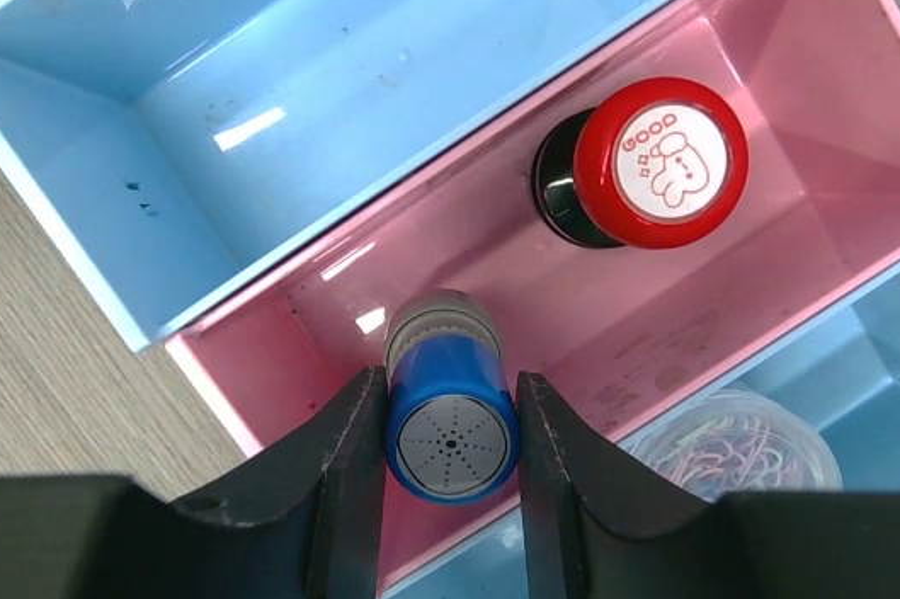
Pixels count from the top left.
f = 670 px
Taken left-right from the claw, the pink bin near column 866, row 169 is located 0.11m to the right.
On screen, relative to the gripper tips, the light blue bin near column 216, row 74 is higher.
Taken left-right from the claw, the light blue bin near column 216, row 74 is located 0.07m to the left.
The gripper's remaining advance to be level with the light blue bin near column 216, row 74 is 0.10m.
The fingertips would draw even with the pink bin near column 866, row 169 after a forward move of 0.06m.
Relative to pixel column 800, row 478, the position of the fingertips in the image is higher.
